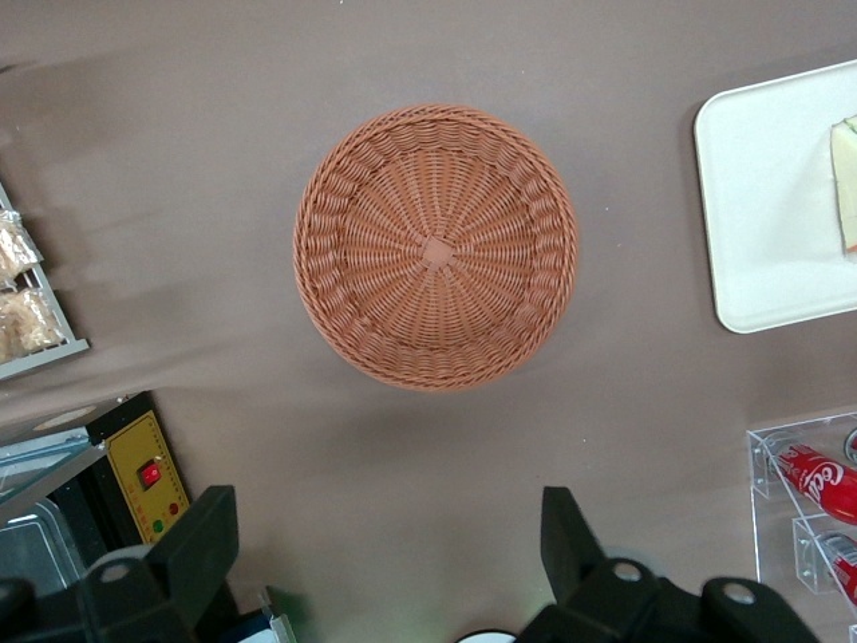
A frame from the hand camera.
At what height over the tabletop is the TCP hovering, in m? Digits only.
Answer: 0.441
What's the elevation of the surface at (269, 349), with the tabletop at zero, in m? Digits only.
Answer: 0.000
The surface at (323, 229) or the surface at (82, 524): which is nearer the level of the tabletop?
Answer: surface at (323, 229)
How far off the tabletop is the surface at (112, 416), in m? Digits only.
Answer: 0.080
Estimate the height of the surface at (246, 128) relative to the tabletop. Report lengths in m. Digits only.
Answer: 0.000
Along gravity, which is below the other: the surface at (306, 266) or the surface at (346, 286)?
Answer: surface at (346, 286)
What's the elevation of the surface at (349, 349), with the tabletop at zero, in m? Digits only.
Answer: 0.055
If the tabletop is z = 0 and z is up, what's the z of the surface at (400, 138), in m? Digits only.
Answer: 0.035
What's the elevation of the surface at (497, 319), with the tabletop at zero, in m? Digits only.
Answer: 0.016
